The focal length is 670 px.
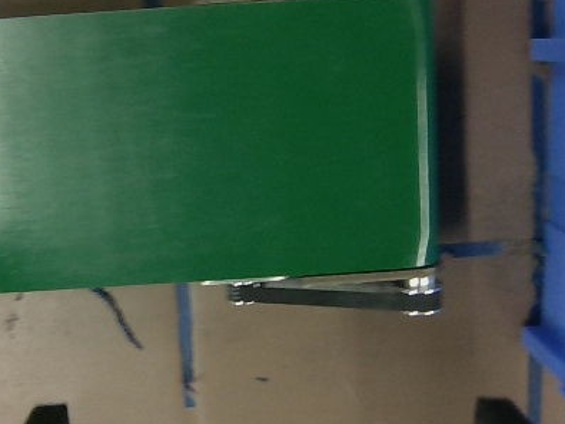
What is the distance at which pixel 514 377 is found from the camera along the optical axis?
485mm

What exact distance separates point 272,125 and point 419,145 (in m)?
0.08

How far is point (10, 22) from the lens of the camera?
12.96 inches

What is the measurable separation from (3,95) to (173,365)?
0.22m

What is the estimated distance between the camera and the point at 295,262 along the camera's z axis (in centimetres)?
37.4

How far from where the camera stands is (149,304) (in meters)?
0.45

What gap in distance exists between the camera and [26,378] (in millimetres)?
455

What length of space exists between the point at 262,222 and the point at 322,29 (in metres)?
0.11

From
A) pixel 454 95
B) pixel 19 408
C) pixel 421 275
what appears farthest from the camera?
pixel 19 408

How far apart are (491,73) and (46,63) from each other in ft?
0.89

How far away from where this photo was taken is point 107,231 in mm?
362

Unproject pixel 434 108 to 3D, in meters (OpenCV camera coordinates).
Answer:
(0.081, -0.056, 0.364)

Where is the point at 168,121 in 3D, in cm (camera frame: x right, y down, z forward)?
(-6.1, -4.9, 35.1)

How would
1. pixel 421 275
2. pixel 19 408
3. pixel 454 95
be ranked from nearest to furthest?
pixel 421 275
pixel 454 95
pixel 19 408

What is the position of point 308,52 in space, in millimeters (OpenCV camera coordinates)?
(13, -83, 347)

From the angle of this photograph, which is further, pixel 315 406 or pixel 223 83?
pixel 315 406

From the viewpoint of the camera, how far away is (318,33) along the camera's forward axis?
0.34m

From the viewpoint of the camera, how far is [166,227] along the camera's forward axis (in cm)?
36.5

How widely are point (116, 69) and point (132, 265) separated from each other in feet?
0.35

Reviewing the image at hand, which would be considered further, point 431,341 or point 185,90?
point 431,341

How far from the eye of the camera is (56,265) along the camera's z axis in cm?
36.4

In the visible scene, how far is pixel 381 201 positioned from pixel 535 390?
0.699ft

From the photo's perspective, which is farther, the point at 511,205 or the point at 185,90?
the point at 511,205
